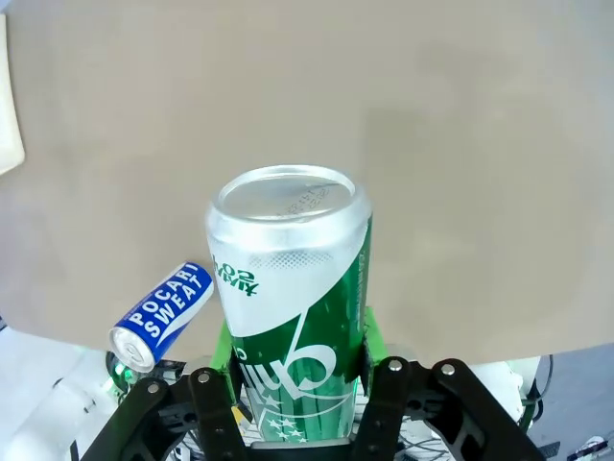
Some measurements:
Question: is point (322,283) behind point (434,132) depth-wise
Answer yes or no.
Answer: No

Question: which is deeper point (341,76) or point (333,446)
Answer: point (341,76)

Question: Distance from camera: which is greater, point (90,401) or point (271,369)?
Answer: point (90,401)

Question: From this vantage point, how far off is point (76,174), in m? Number only.
Answer: 0.37

